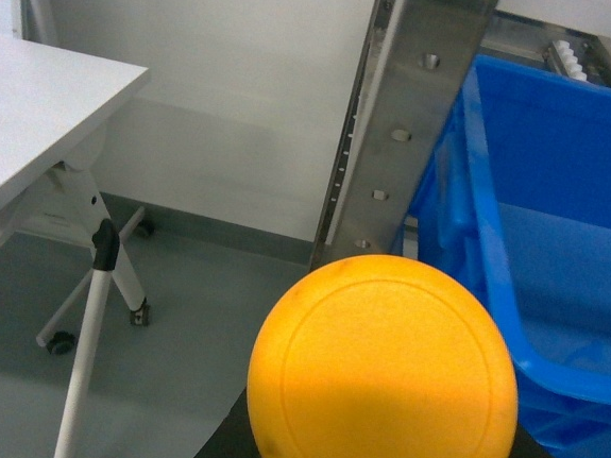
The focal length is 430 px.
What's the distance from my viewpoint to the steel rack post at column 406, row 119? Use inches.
11.1
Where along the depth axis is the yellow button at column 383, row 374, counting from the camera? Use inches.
2.4
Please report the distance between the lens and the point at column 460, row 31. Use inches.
9.6
